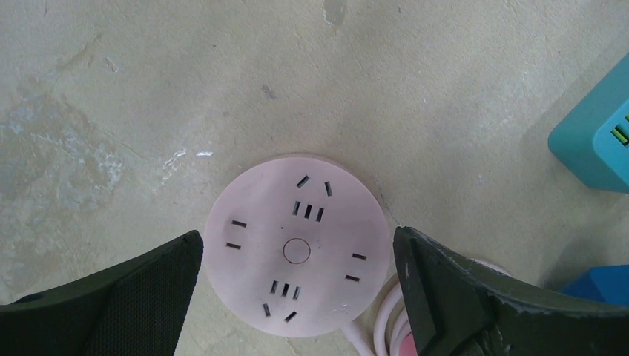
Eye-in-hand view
Q1. Of the blue cube socket @ x=588, y=139 or the round pink socket @ x=297, y=233, which would a left-moving sweep hit last?
A1. the round pink socket

Q2. If sunlight bounced off a mirror at the round pink socket @ x=297, y=233 and landed on the blue cube socket @ x=588, y=139, which way in the frame would the reflected light travel, right or left?
A2. right

